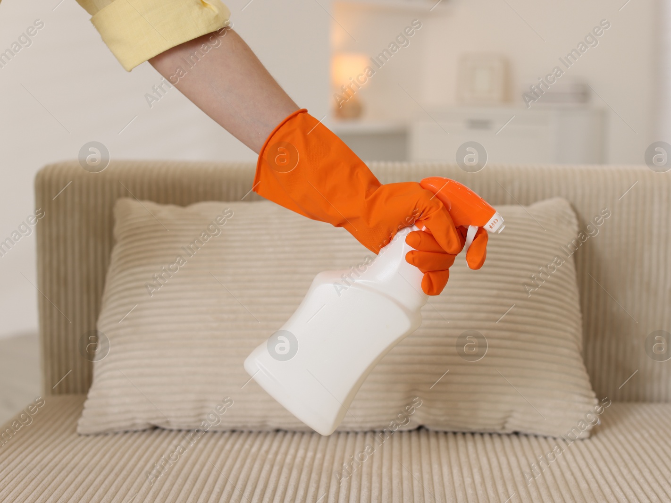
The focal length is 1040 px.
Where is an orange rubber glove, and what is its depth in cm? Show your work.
Pixel: (353, 195)
Opposite edges: (266, 143), (452, 256)
Size in pixels = sqrt((452 - 266)^2 + (256 - 143)^2) = 218 px
Real size: about 20.9 cm
Distance from the camera = focal length * real size / size in pixels = 1040 * 20.9 / 218 = 99.7 cm
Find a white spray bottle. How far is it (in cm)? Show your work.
Pixel: (355, 322)
Opposite edges: (278, 401), (475, 195)
Size in pixels = sqrt((475 - 278)^2 + (401 - 195)^2) = 285 px
Real size: about 28.1 cm
Distance from the camera = focal length * real size / size in pixels = 1040 * 28.1 / 285 = 102.5 cm
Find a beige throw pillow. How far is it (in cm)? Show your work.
Pixel: (264, 281)
Opposite edges: (101, 315), (581, 338)
Size in pixels = sqrt((581 - 101)^2 + (338 - 315)^2) = 481 px
Real size: about 58.5 cm
Distance from the camera = focal length * real size / size in pixels = 1040 * 58.5 / 481 = 126.5 cm
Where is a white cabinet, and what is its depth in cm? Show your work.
Pixel: (513, 134)
Opposite edges: (410, 133), (605, 134)
Size in pixels = sqrt((605 - 410)^2 + (134 - 133)^2) = 195 px
Real size: about 70.4 cm
Distance from the camera = focal length * real size / size in pixels = 1040 * 70.4 / 195 = 375.5 cm
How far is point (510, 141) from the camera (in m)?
3.778
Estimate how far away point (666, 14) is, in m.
3.528
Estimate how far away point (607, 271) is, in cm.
143.3
